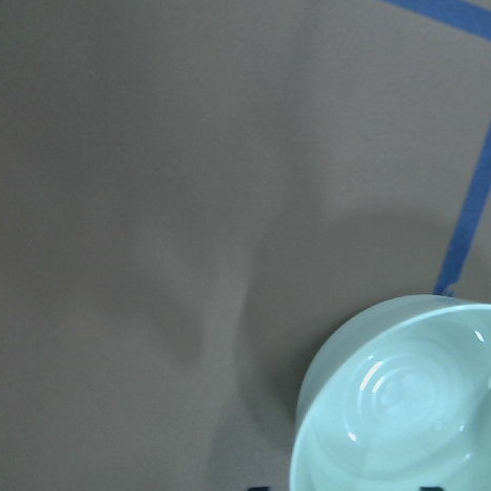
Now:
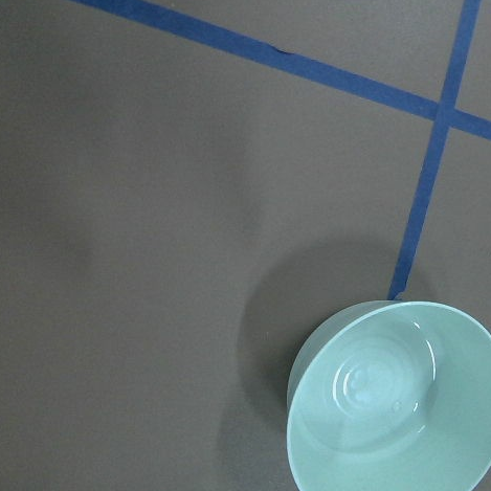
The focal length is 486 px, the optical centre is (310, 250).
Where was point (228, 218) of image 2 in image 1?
[224, 178]
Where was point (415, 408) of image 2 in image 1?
[460, 430]
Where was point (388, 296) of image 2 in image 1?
[436, 288]
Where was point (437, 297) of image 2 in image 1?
out of view
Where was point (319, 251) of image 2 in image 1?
[347, 226]
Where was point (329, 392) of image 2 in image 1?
[352, 405]
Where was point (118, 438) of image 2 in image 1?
[83, 454]
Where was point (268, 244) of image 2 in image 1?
[278, 215]
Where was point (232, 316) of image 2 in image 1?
[229, 308]
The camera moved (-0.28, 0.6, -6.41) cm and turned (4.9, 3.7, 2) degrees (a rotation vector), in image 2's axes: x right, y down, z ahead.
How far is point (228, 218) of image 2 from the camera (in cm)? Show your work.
In image 1: (224, 178)
Lens distortion: small
Corrected for the turn = (224, 178) rotated by (-4.9, -3.7, -2) degrees = (190, 223)
Disparity in x = 190 − 228 = -38 px
Pixels from centre = 190 − 310 = -120 px
Depth = (focal length × move right − pixels from centre × move ahead) ÷ disparity = (486 × (-0.28) − (-120) × (-6.41)) ÷ (-38) = (-136.08 − 769.2) ÷ (-38) = -905.28 ÷ (-38) = 23.8 cm
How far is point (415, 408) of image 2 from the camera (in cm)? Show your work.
In image 1: (460, 430)
Lens distortion: small
Corrected for the turn = (460, 430) rotated by (-4.9, -3.7, -2) degrees = (438, 470)
Disparity in y = 470 − 408 = 62 px
Pixels from centre = 470 − 250 = 220 px
Depth = (focal length × move down − pixels from centre × move ahead) ÷ disparity = (486 × 0.6 − 220 × (-6.41)) ÷ 62 = (291.6 − (-1410.2)) ÷ 62 = 1701.8 ÷ 62 = 27.4 cm
